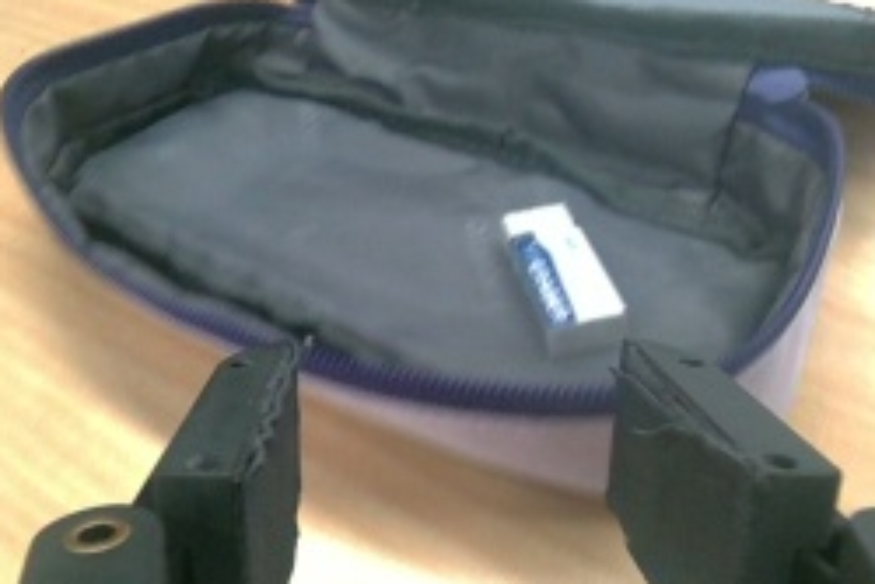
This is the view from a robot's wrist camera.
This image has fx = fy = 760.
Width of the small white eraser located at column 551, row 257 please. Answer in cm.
It's about 1.8 cm across.
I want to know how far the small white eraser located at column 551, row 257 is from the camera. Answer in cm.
That's 18.5 cm.
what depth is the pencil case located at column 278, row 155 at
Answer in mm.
Its depth is about 243 mm.
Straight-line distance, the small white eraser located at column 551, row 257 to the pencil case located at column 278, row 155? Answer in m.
They're about 0.103 m apart.
